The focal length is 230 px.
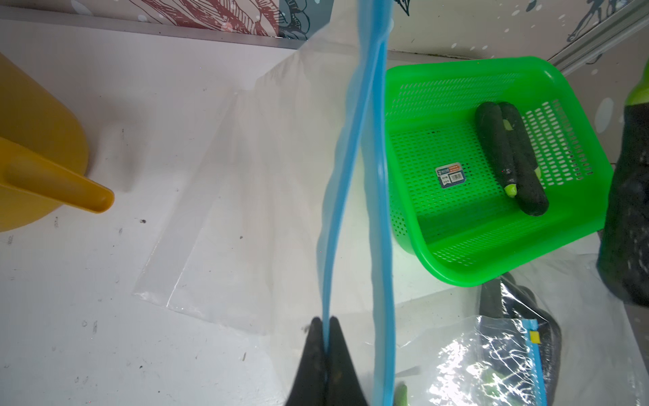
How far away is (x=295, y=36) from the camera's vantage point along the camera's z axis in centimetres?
41.3

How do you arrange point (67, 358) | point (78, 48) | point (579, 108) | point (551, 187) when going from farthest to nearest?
point (551, 187) → point (579, 108) → point (78, 48) → point (67, 358)

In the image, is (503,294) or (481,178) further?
(481,178)

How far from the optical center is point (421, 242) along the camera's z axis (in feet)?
0.810

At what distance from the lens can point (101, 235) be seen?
26.1 cm

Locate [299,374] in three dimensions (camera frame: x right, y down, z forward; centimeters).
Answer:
(-0.7, 4.8, 6.7)

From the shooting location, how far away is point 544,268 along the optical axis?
387 mm

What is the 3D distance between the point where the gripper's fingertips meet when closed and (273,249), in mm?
217

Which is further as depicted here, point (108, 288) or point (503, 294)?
point (503, 294)

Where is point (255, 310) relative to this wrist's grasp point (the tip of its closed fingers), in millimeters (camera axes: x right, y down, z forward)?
(-83, 78, 185)

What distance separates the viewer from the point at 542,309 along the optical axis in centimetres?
30.6

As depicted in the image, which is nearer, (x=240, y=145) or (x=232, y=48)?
(x=240, y=145)

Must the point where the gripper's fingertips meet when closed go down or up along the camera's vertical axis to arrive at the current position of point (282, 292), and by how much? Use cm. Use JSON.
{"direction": "down", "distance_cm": 6.2}

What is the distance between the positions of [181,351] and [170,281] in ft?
0.239

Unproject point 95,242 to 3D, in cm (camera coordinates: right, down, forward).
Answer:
(-25.8, 4.7, 25.8)

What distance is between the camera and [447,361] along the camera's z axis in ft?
1.051

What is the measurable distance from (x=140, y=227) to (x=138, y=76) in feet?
0.643

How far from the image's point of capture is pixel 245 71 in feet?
1.162

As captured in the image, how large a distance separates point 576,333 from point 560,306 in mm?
51

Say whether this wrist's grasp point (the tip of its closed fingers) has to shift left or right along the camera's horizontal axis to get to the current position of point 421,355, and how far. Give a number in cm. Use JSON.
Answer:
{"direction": "right", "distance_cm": 13.6}

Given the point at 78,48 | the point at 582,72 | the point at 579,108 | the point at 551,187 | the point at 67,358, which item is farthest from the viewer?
the point at 582,72

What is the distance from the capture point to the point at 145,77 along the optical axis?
0.315 meters

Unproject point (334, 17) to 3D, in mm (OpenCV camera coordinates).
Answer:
(19, -292, 392)

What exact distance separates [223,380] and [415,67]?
1.404ft

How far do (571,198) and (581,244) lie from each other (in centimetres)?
11.6

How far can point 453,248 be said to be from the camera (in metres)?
0.338

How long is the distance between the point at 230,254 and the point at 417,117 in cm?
35.4
